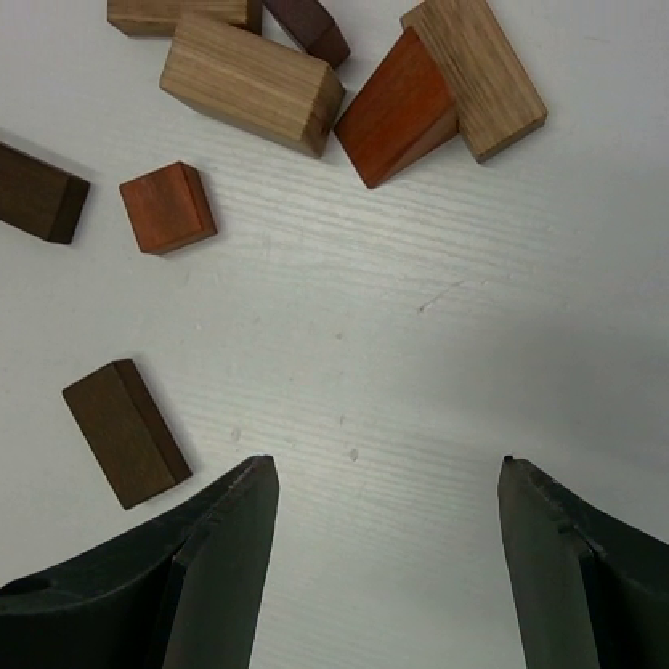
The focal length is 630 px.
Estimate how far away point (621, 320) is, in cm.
24.6
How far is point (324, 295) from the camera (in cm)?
26.2
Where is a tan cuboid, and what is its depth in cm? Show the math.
Position in the image: (249, 82)
Edges: (169, 50), (336, 116)
Apparent size = √((336 - 169)² + (116 - 50)²) = 180 px
Physical size ≈ 6.5 cm
Depth = focal length × physical size / apparent size = 630 × 6.5 / 180 = 22.8 cm
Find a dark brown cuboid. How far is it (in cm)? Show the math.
Position in the image: (125, 430)
Edges: (95, 372), (159, 493)
Apparent size = √((159 - 95)² + (493 - 372)²) = 137 px
Physical size ≈ 5.8 cm
Depth = focal length × physical size / apparent size = 630 × 5.8 / 137 = 26.7 cm
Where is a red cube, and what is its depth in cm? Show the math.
Position in the image: (169, 207)
Edges: (156, 171), (182, 248)
Apparent size = √((182 - 156)² + (248 - 171)²) = 81 px
Physical size ≈ 3.2 cm
Depth = focal length × physical size / apparent size = 630 × 3.2 / 81 = 24.9 cm
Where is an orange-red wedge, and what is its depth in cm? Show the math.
Position in the image: (393, 109)
Edges: (371, 79), (422, 156)
Apparent size = √((422 - 371)² + (156 - 79)²) = 92 px
Physical size ≈ 3.3 cm
Depth = focal length × physical size / apparent size = 630 × 3.3 / 92 = 22.6 cm
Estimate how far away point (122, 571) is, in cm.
8.0
